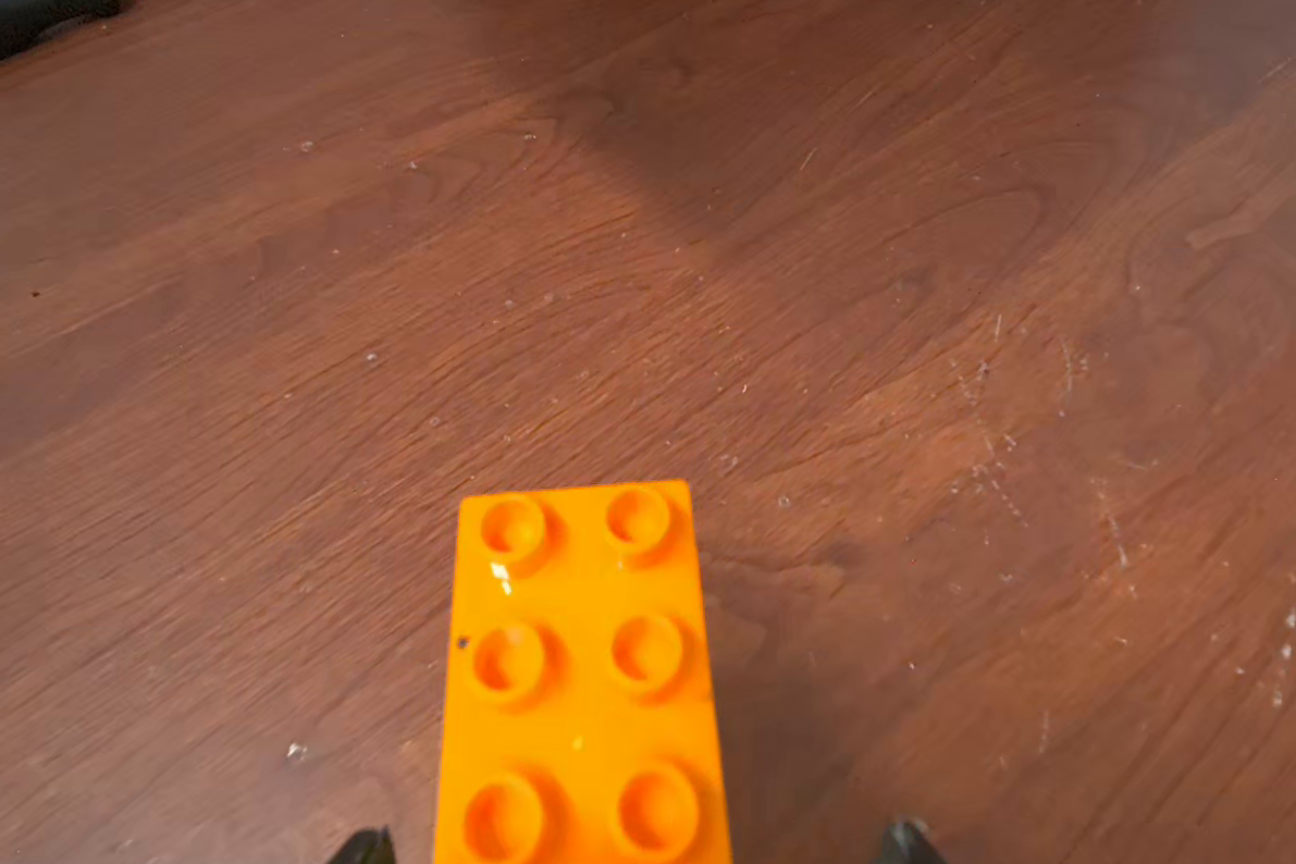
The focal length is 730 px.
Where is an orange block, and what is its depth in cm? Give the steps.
Location: (581, 767)
Opposite edges: (445, 704), (710, 683)
Size in the image = √((710 − 445)² + (704 − 683)²) = 266 px
True size ≈ 2.9 cm
Distance from the camera = focal length × true size / size in the image = 730 × 2.9 / 266 = 8.0 cm
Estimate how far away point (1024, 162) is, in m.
0.228
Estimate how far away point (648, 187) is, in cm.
22.9
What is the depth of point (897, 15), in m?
0.282
